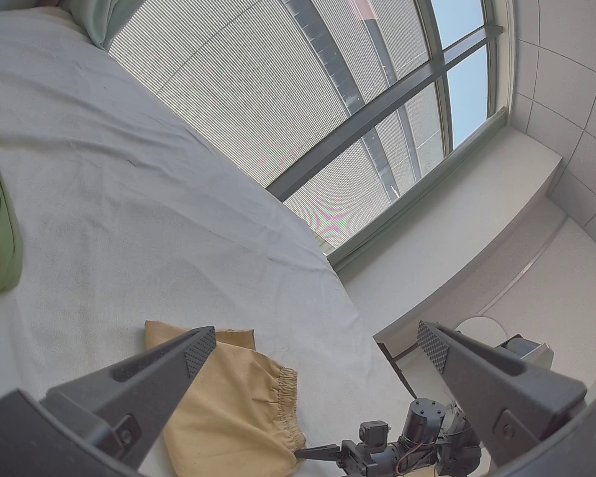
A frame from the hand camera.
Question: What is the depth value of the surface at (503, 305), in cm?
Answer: ~174.2 cm.

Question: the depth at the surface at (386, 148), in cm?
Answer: ~156.9 cm.

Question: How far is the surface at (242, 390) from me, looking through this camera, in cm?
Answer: ~28.1 cm.

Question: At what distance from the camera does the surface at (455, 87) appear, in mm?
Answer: ~1360 mm.

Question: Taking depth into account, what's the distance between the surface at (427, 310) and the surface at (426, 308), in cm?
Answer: ~10.5 cm.

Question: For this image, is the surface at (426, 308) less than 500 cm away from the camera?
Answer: Yes.

